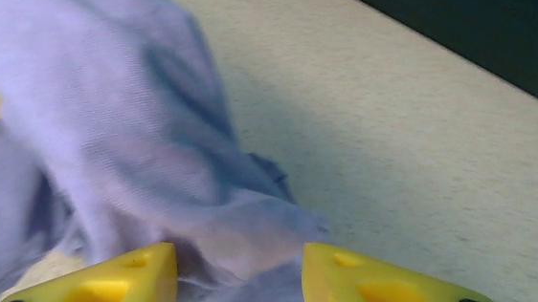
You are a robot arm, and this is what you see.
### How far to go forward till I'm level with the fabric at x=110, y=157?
Around 1.0 centimeters.

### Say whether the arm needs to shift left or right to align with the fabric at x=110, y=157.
Left.

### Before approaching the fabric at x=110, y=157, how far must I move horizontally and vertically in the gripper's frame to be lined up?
Left: 3.2 centimeters; up: 2.4 centimeters.

